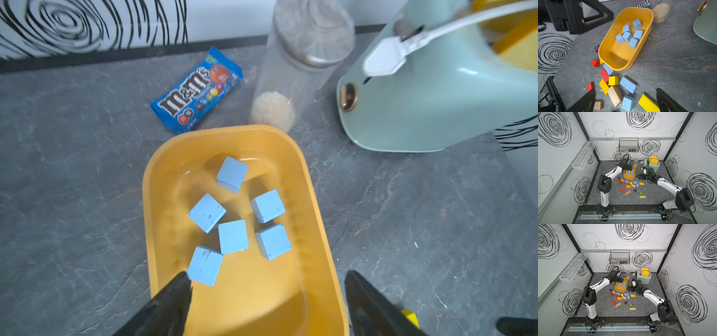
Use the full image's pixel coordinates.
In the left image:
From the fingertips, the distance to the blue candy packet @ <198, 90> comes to 25 cm.
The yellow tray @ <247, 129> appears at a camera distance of 21 cm.
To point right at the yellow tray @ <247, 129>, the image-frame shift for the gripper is up.
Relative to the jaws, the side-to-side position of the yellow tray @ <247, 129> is 2 cm to the left.
